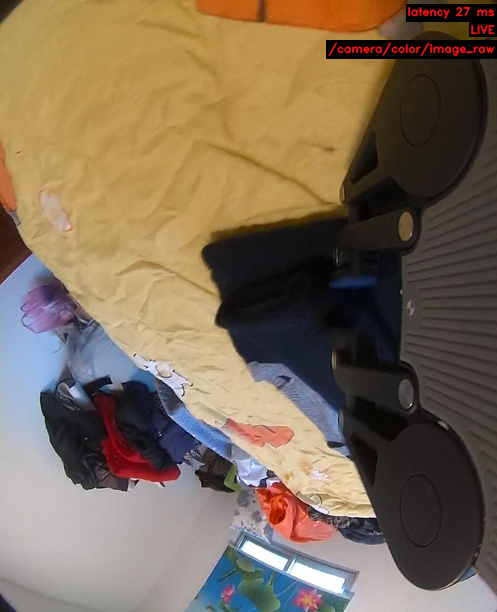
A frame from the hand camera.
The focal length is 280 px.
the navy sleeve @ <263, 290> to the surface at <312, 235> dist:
42 mm.
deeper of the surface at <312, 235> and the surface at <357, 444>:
The surface at <312, 235>.
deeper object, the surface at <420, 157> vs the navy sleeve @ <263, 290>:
The navy sleeve @ <263, 290>.
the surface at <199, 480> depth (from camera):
2374 mm.
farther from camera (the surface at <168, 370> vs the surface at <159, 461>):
The surface at <159, 461>.
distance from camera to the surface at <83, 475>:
1257 mm.
